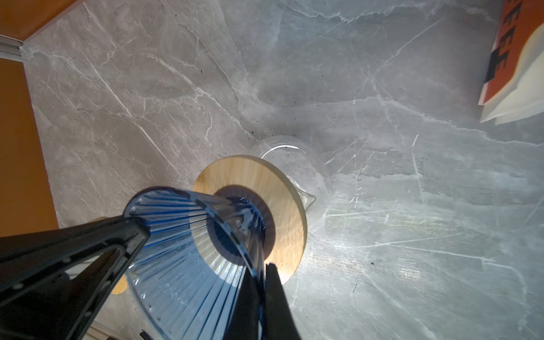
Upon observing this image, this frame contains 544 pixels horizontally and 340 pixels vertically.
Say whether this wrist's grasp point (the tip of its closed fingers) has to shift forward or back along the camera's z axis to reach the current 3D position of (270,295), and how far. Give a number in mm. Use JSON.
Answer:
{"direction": "back", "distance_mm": 23}

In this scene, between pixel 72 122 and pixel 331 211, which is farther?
pixel 72 122

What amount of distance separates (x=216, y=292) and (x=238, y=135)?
18.7cm

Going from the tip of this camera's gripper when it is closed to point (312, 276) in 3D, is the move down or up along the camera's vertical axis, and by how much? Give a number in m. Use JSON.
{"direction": "down", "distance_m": 0.090}

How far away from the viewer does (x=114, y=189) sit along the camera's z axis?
1.343ft

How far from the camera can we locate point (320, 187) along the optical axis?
0.24 m

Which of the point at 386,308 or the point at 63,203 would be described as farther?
the point at 63,203

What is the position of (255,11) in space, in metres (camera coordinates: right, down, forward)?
(-0.012, -0.181, 0.240)

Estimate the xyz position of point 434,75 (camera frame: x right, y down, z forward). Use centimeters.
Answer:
(16.2, -8.0, 18.2)

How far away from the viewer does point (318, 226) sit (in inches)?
9.67

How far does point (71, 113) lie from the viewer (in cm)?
43.6

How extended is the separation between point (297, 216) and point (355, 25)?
0.20 metres

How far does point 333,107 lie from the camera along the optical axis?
220 millimetres

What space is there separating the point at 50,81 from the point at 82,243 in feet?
1.96

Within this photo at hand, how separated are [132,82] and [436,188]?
1.536 ft

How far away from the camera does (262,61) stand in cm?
24.6

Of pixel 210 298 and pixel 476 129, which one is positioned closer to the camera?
pixel 210 298

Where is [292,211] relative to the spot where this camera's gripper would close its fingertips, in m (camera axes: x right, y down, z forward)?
(0.019, -0.021, 0.032)

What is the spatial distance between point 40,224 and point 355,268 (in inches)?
30.68

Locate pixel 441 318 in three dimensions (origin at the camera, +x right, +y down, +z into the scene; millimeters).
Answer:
(191, 155, 206)

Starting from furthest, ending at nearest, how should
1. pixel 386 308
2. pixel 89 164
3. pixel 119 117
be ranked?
pixel 89 164
pixel 119 117
pixel 386 308

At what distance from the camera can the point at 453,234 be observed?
0.632ft

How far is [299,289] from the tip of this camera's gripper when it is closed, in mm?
213

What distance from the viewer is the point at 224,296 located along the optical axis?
0.429 ft

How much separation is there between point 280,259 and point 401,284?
0.18m

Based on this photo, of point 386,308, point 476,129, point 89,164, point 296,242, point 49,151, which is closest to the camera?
point 296,242

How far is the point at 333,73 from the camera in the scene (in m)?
0.21
